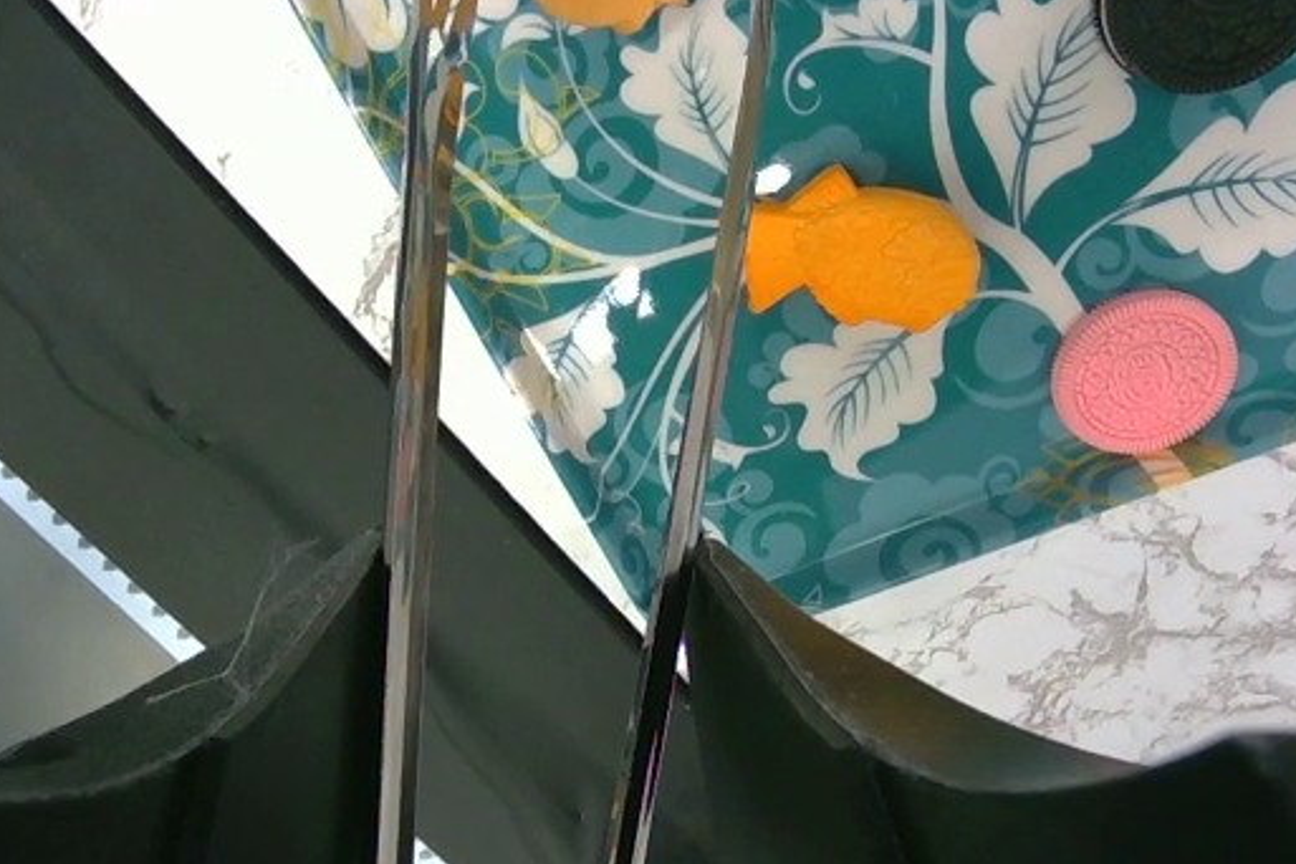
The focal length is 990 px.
Sliding the pink cookie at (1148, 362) over to the teal flowered tray at (946, 66) would move it in the image in this vertical direction: up.
Moving the pink cookie over to the teal flowered tray at (946, 66) requires a horizontal shift in the frame to the left.
